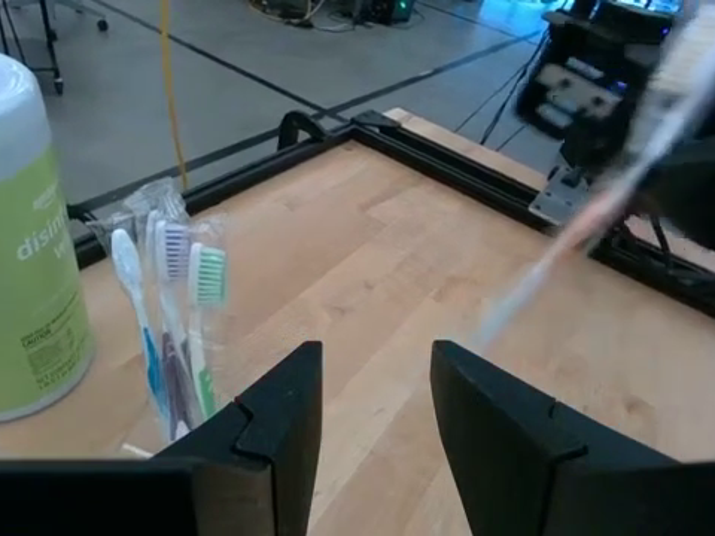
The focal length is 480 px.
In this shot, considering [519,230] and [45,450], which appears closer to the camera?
[45,450]

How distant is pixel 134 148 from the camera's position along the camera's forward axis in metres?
2.226

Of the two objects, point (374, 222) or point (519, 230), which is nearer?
point (374, 222)

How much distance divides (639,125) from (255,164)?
1.593ft

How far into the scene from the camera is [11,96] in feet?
0.720

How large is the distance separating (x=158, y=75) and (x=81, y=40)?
67.9 cm

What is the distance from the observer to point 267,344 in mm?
410

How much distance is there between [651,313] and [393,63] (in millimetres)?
3770

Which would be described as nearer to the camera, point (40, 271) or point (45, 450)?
point (40, 271)

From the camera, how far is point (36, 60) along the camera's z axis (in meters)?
2.552

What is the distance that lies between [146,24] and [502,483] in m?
4.207

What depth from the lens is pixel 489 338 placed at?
475 mm

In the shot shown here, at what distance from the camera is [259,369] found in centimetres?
38.8

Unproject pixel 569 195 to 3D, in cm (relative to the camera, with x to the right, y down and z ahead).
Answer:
(29.7, -10.1, 69.5)

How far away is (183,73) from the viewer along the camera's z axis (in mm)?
2974

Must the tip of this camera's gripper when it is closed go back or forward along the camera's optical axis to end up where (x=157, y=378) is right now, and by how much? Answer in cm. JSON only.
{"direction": "forward", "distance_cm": 14.9}

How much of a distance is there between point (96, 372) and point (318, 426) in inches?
12.69

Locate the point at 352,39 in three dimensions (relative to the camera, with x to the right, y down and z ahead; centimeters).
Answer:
(-5.0, -198.4, 419.6)

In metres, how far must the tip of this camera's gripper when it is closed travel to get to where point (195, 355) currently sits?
0.150

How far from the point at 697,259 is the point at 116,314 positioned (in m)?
0.708

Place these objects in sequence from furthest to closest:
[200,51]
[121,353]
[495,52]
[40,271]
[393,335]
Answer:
[495,52] → [200,51] → [393,335] → [121,353] → [40,271]

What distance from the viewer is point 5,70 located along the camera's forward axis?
0.773 feet

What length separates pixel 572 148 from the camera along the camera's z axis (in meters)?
0.275

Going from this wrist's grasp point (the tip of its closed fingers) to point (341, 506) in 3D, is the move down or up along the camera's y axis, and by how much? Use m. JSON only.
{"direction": "down", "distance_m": 0.140}

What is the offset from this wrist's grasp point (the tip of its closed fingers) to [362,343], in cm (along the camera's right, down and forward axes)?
(0.0, 4.8, 32.6)

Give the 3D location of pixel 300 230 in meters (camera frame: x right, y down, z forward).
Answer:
(-0.065, -0.043, 0.542)

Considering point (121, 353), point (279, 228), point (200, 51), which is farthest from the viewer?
point (200, 51)
